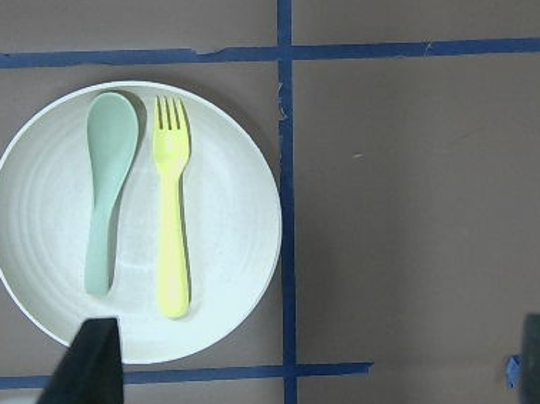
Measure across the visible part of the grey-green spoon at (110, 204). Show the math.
Real span ≈ 14.1 cm
Edge pixels: (109, 287), (113, 93)
Apparent span = √((113 - 109)² + (287 - 93)²) = 194 px
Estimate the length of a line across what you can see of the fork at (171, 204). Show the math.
Real span ≈ 15.6 cm
Edge pixels: (171, 99), (171, 317)
Apparent span = 317 - 99 = 218 px
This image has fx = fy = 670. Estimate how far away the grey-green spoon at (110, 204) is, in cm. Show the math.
Depth = focal length · real span / apparent span = 670 · 14.1 / 194 = 48.7 cm
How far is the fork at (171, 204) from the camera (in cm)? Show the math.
Depth = focal length · real span / apparent span = 670 · 15.6 / 218 = 47.9 cm
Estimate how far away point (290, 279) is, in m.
0.492
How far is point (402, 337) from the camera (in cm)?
50.3
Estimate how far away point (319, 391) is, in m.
0.510
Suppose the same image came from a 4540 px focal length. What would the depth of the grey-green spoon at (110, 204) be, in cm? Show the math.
Depth = focal length · real span / apparent span = 4540 · 14.1 / 194 = 330.0 cm
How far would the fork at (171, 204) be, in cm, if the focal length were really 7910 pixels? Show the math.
Depth = focal length · real span / apparent span = 7910 · 15.6 / 218 = 566.0 cm
